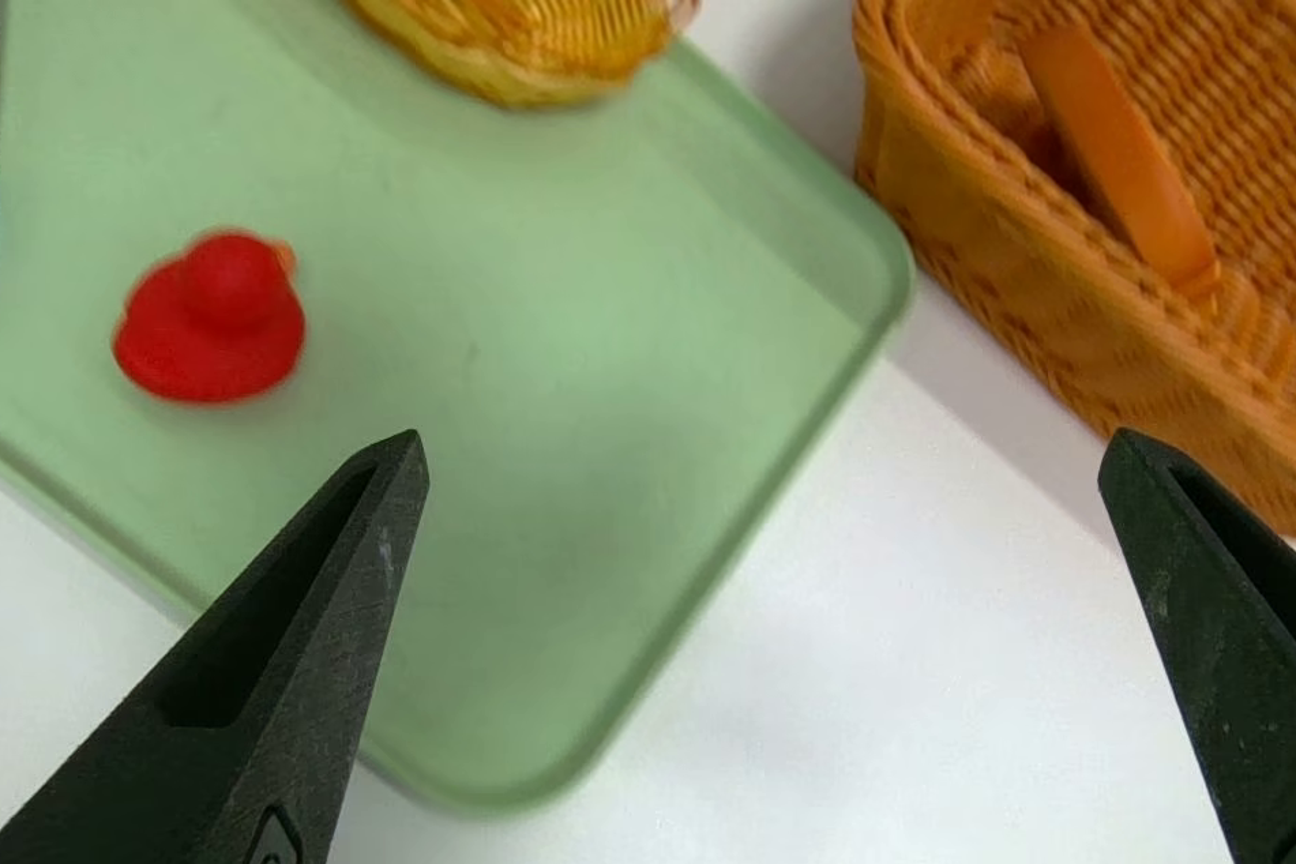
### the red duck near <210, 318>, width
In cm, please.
4.8cm

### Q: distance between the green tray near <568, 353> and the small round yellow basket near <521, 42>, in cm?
11.2cm

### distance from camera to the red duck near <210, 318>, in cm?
23.1cm

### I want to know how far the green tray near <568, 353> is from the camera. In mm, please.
297mm

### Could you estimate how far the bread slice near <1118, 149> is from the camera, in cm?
26.9cm

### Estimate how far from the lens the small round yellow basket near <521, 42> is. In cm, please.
30.7cm

